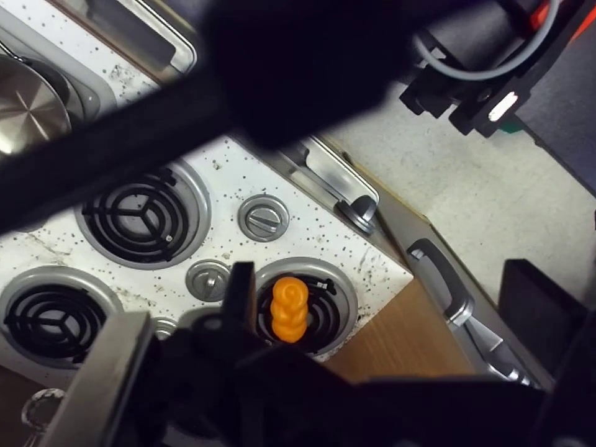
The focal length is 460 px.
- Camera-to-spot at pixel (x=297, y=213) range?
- about 486 mm
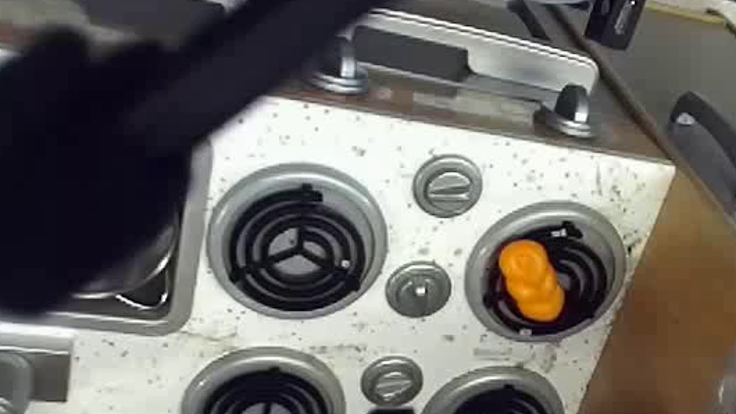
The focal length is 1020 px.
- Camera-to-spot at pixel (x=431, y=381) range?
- about 875 mm
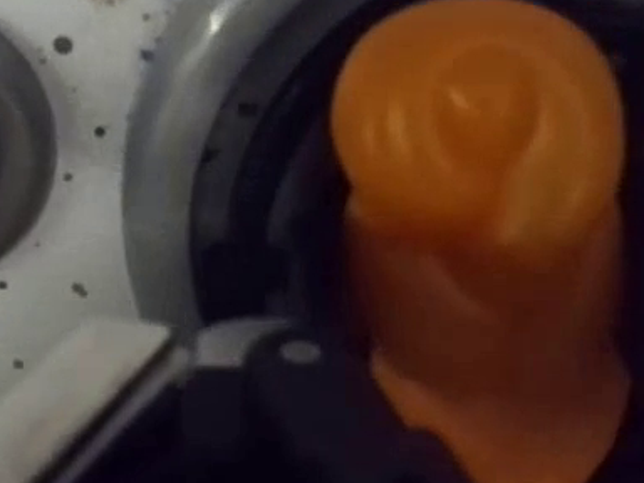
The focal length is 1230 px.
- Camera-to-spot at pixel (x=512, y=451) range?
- about 165 mm
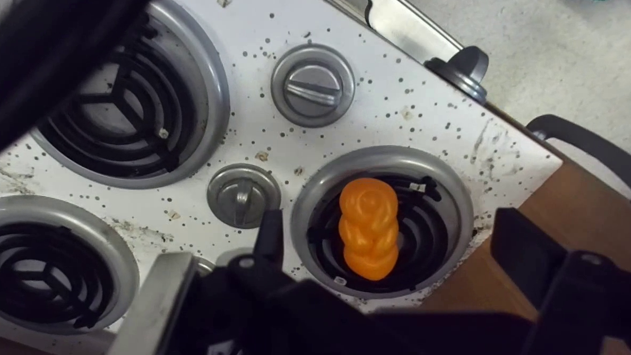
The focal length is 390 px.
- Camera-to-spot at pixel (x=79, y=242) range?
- about 297 mm
